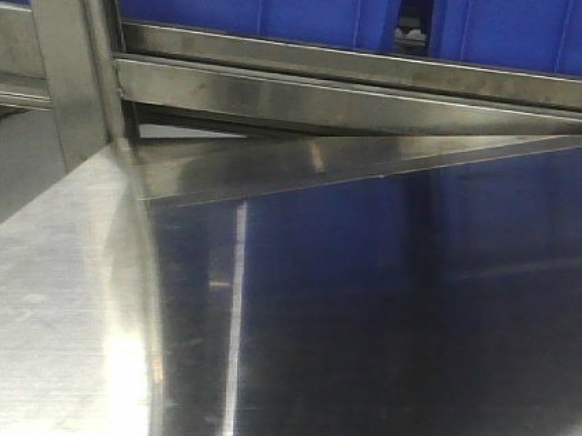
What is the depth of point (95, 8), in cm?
62.5
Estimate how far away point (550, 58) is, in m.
0.710
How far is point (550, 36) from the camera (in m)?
0.701
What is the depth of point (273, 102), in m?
0.654
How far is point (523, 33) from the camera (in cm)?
70.1
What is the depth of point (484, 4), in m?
0.694
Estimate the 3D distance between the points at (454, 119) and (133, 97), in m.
0.313
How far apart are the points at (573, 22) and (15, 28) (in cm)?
56.3
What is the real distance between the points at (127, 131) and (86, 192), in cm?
7.4
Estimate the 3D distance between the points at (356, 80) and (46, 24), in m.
0.294
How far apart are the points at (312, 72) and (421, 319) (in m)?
0.404
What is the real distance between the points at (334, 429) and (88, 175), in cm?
50.6
